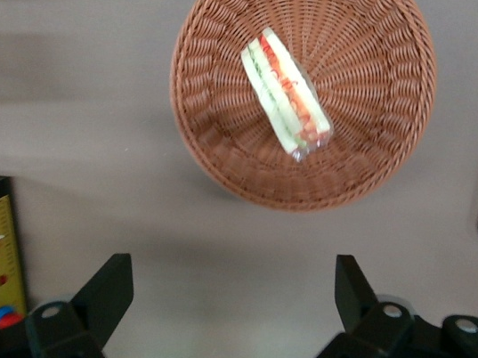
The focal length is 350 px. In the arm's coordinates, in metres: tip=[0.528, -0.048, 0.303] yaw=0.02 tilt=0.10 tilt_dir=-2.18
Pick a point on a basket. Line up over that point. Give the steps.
Basket: at (342, 14)
Spot straight below the gripper: (264, 135)
Offset right in the picture ≈ 0.092 m
Offset up in the picture ≈ 0.142 m
Picture right, in the arm's axes = (cos(yaw), sin(yaw)) = (cos(0.02), sin(0.02)) = (1.000, 0.020)
Picture up, in the arm's axes = (-sin(yaw), cos(yaw)) = (-0.020, 1.000)
Move = offset right × picture right + offset up × picture up = 0.092 × (1.000, 0.020) + 0.142 × (-0.020, 1.000) = (0.089, 0.144) m
Target = tip + move = (0.528, -0.048) + (0.089, 0.144) = (0.617, 0.096) m
Length of the move = √(0.089² + 0.144²) = 0.169 m
Lined up to begin with (within 0.02 m)? 0.169 ≥ 0.02, so no
